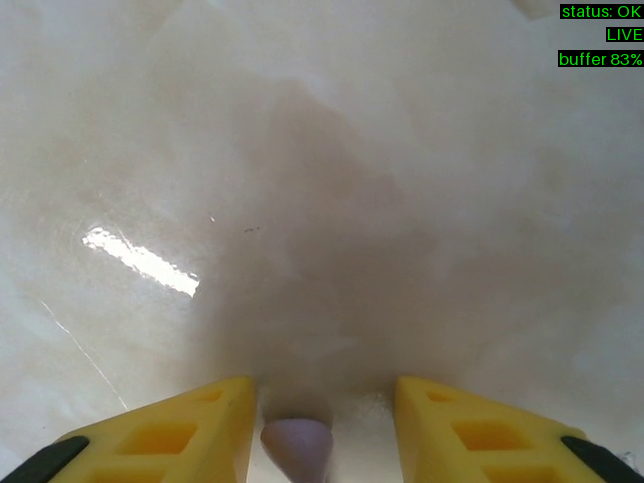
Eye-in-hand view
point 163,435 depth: 7.2 cm
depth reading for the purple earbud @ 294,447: 8.5 cm
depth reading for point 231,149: 8.0 cm
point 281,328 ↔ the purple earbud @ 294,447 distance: 2.5 cm
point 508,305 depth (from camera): 8.6 cm
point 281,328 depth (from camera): 9.0 cm
